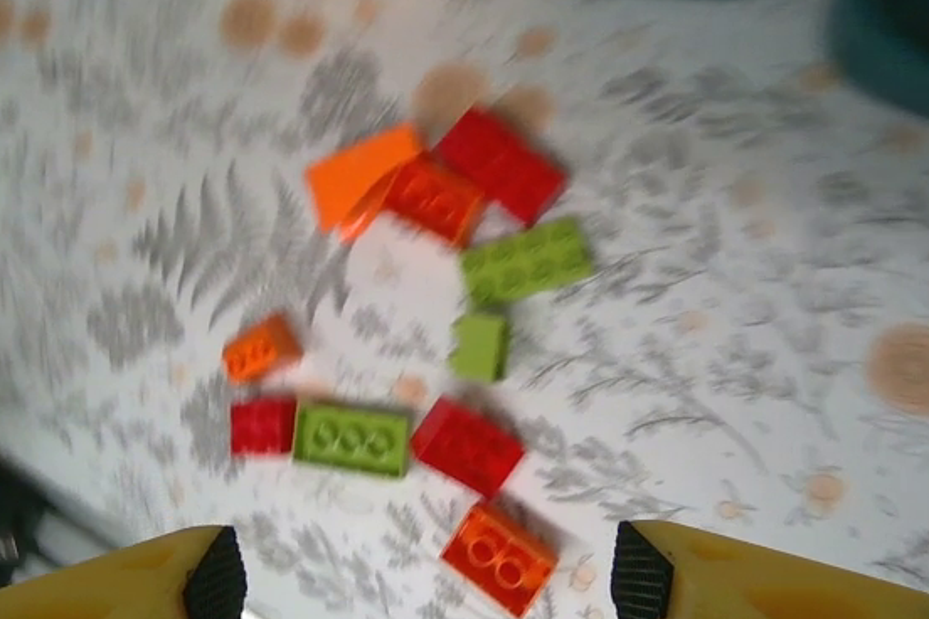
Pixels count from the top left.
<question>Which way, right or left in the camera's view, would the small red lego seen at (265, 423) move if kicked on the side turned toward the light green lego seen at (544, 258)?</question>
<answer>Left</answer>
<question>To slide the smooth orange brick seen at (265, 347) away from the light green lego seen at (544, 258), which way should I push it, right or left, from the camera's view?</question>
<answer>Left</answer>
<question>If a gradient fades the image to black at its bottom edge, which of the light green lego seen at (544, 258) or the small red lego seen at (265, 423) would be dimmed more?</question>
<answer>The small red lego</answer>
